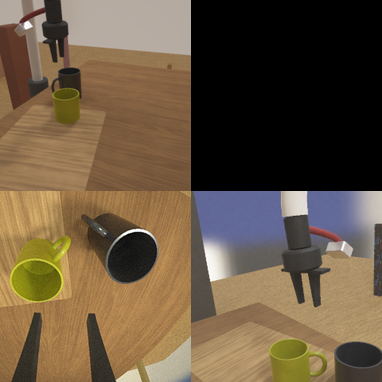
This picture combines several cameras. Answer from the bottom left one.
Query: What's the as-the-crow-flies distance from point (132, 337) to the mug at (39, 273) (cm)?
Result: It's about 49.0cm.
Query: How far into the scene is the mug at (39, 273), counting from the camera (cm)?
Result: 28.2cm.
Query: how far between point (179, 228) and point (50, 290)
I need it in cm.
Result: Looks like 34.5cm.
Query: How far does the camera sit from point (2, 217) (cm)?
Result: About 19.2cm from the camera.
Query: Which is farther away in this picture, point (50, 290) or point (132, 337)?
Result: It would be point (132, 337).
Query: Camera-wise, point (175, 239) or point (27, 211), which is closer?
Result: Point (27, 211) is in front.
